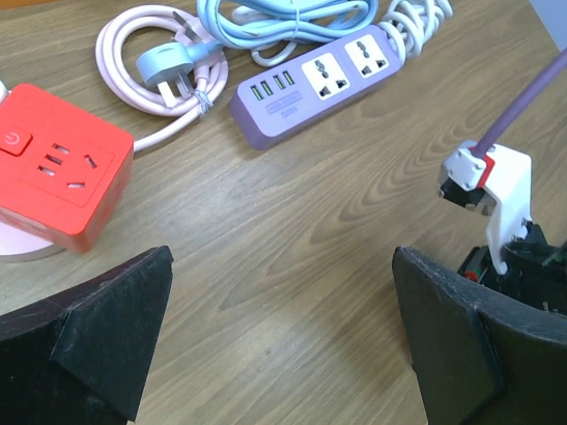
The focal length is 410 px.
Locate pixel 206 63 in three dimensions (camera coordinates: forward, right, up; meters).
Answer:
(0.306, -0.058, 0.112)

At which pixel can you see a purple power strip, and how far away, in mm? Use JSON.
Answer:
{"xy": [321, 80], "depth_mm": 332}

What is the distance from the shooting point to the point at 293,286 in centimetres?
32.0

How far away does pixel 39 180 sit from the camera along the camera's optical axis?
0.623 feet

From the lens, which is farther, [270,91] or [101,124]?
[270,91]

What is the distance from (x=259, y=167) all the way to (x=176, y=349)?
0.494 ft

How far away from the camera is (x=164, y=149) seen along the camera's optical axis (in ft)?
1.002

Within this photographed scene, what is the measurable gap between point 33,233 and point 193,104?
13.6 cm

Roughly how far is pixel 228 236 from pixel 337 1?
8.42 inches

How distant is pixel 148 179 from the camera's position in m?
0.296

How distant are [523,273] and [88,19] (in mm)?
350

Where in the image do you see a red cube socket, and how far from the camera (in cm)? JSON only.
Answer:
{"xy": [52, 178], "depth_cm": 19.2}

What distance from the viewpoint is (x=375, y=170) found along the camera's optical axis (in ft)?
1.235

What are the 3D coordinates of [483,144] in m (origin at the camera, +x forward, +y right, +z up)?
(0.220, 0.111, 0.038)

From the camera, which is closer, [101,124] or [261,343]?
[101,124]

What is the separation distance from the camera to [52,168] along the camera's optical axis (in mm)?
193

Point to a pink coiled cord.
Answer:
(110, 68)

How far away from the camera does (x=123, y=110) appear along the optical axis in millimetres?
300

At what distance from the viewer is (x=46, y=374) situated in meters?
0.079

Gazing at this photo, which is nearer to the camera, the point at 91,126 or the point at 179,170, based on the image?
the point at 91,126
